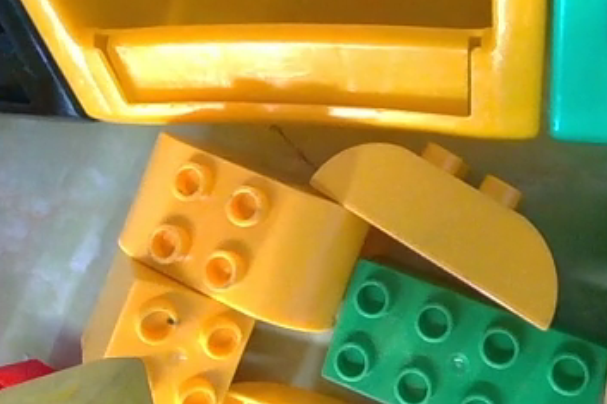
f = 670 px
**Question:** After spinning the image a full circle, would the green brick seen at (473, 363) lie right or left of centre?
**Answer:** right

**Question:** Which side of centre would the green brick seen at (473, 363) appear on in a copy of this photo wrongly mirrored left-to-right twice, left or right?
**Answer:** right

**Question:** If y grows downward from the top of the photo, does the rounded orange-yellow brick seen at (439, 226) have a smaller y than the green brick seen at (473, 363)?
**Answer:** yes

